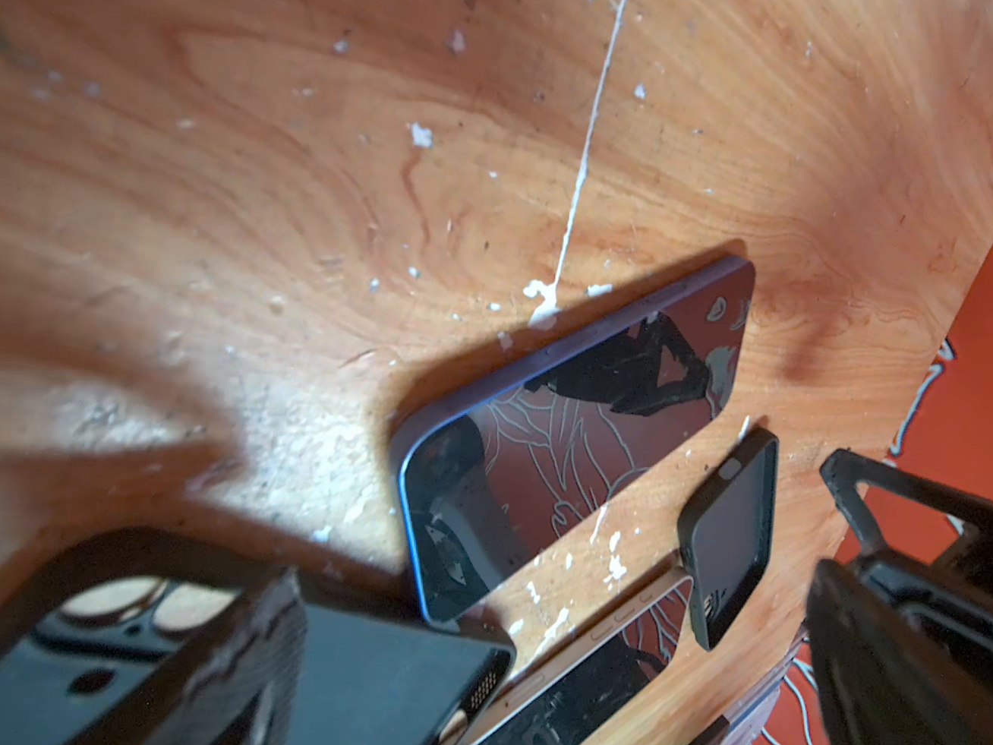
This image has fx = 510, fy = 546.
**Question:** Which is closer to the gripper's fingertips, the glossy black-screened phone @ x=526, y=449 or the dark phone @ x=546, y=730?
A) the dark phone B) the glossy black-screened phone
**Answer:** B) the glossy black-screened phone

**Question:** If the black phone case @ x=723, y=525 stays put, which way does the glossy black-screened phone @ x=526, y=449 go to reach it, right or left?
A) left B) right
**Answer:** B) right

**Question:** Starting from the dark phone @ x=546, y=730, which way in the image do you go to reach the black phone case @ x=723, y=525: up or down?
A) down B) up
**Answer:** B) up

**Question:** quick depth q: does the glossy black-screened phone @ x=526, y=449 need to go farther from the cam or closer to the cam to get to the black phone case @ x=723, y=525?
A) farther B) closer
**Answer:** A) farther

